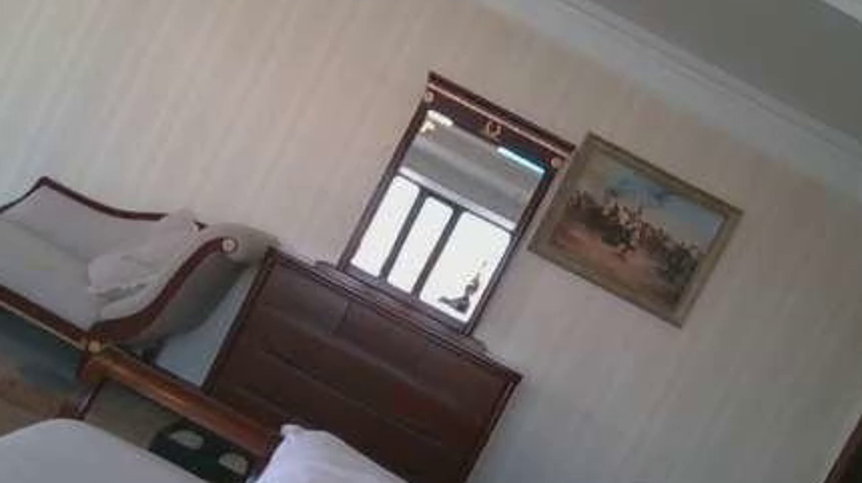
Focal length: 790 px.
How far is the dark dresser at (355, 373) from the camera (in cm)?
324.3
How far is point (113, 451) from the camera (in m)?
1.611
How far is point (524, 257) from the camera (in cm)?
367.5
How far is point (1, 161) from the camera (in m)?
3.675
